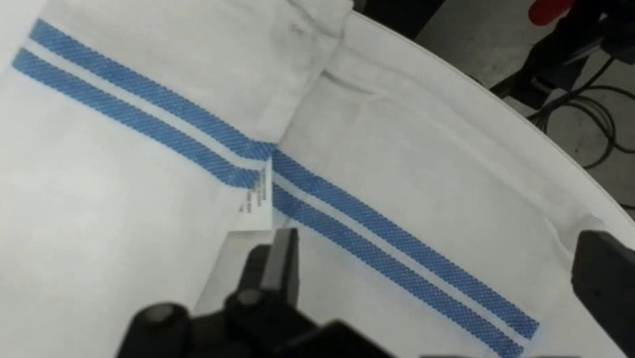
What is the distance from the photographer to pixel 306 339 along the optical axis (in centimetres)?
9.4

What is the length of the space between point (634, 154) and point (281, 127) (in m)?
1.093

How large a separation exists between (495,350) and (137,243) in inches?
7.35

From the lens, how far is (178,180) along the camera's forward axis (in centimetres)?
24.7

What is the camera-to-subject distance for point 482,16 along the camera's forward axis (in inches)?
40.91

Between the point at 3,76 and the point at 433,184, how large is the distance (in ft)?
0.701

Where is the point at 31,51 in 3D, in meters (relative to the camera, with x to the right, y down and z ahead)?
(-0.136, -0.060, 0.247)

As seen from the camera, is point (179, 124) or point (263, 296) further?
point (179, 124)

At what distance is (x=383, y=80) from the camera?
0.812 feet

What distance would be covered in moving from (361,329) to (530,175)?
4.58 inches

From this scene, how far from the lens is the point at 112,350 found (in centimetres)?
24.6

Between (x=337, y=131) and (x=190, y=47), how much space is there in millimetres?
81

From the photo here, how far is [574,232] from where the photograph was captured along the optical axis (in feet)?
0.832

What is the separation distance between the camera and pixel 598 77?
3.493ft

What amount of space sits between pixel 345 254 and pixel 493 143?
0.305 ft

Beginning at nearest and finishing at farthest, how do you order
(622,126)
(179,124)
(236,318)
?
(236,318) < (179,124) < (622,126)

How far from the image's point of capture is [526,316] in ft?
0.828

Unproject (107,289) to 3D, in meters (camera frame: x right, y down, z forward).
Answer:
(-0.101, 0.053, 0.246)

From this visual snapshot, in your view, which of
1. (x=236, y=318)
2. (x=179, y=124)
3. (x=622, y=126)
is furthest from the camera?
(x=622, y=126)

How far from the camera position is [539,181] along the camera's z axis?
9.96 inches

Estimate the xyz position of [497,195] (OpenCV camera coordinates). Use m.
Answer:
(0.091, 0.009, 0.252)

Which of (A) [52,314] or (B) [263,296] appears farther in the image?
(A) [52,314]
